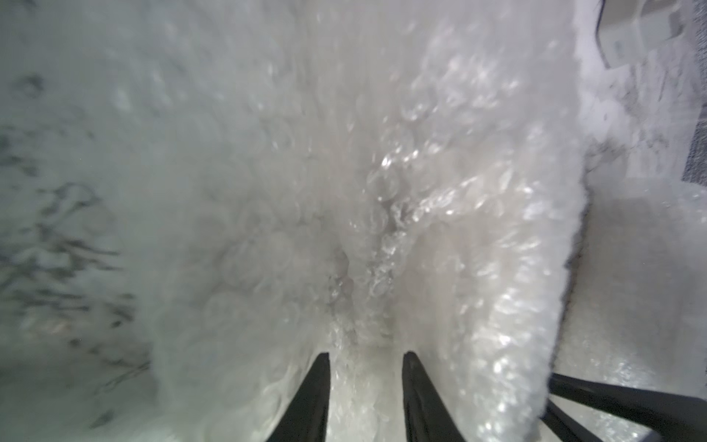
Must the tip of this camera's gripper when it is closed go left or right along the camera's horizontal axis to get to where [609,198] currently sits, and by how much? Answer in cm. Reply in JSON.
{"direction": "right", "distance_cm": 24.3}

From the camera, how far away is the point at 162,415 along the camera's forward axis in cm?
8.5

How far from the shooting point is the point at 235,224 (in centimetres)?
9.0

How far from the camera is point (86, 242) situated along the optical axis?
0.227ft

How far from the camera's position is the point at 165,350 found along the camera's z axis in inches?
3.27

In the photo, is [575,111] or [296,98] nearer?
[296,98]

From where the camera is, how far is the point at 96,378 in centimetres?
7.5

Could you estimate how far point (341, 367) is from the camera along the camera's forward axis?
12.0 centimetres

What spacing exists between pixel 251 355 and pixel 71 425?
0.165ft

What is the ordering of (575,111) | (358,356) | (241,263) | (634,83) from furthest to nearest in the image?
(634,83) > (575,111) > (358,356) > (241,263)

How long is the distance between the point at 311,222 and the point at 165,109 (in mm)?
59

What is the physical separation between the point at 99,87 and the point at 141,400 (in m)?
0.090

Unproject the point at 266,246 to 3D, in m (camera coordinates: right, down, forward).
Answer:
(-0.036, 0.008, 0.097)

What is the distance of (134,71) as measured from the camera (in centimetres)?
6.9

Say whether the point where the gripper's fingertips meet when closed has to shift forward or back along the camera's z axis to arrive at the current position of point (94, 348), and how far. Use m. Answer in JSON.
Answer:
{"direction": "back", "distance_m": 0.022}

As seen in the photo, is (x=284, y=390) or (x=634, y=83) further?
(x=634, y=83)

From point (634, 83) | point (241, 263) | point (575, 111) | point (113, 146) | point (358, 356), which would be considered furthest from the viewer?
point (634, 83)

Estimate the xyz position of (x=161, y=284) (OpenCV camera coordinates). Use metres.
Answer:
(-0.064, 0.018, 0.080)

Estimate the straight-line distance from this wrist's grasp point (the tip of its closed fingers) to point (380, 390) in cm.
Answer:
4.8

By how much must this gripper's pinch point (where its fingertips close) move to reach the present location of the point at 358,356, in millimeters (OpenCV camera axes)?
(0, 11, 28)

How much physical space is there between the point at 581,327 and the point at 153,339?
314mm

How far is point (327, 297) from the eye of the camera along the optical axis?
0.372 feet

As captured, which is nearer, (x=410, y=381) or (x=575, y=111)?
(x=410, y=381)

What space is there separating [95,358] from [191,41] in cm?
9.4

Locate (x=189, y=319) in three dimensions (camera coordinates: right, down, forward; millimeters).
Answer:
(-59, 31, 86)

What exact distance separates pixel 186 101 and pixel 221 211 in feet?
0.109

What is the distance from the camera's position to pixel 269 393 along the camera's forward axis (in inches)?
4.07
